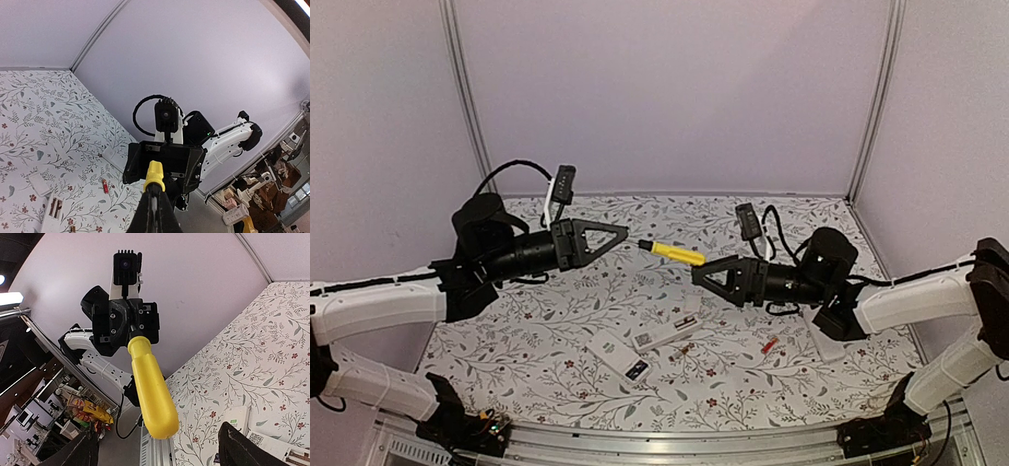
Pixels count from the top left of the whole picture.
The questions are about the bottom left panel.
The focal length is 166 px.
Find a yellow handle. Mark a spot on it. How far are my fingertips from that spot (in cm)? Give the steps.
Where the fingertips would meet: at (158, 433), depth ≈ 9.3 cm
Yellow handle: at (148, 384), depth ≈ 8.7 cm
Ahead = object depth − fingertip depth = 8.7 − 9.3 = -0.6 cm
Right of the fingertips ≈ -0.5 cm
Down from the fingertips ≈ -3.3 cm
Total distance = √(ahead² + right² + down²) = √((-0.6)² + (-0.5)² + (-3.3)²) = 3.4 cm
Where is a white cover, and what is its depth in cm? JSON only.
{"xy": [235, 419], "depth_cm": 29.6}
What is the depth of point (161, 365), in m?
0.766
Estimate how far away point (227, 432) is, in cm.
8.0
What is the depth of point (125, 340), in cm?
20.6
